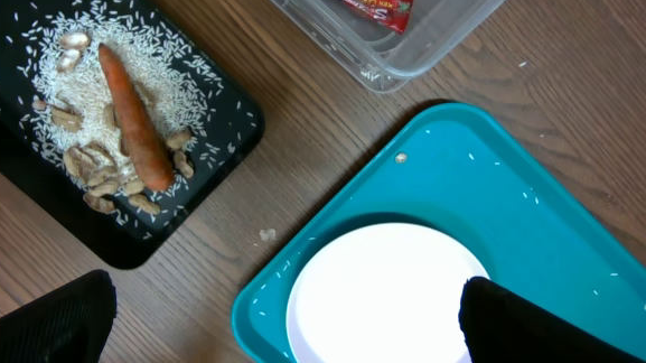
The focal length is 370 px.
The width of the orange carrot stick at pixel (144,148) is 0.023 m.
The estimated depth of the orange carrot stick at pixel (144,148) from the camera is 0.299 m.
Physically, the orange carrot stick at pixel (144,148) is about 0.133 m in length.
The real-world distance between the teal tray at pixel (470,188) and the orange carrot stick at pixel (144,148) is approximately 0.281 m.
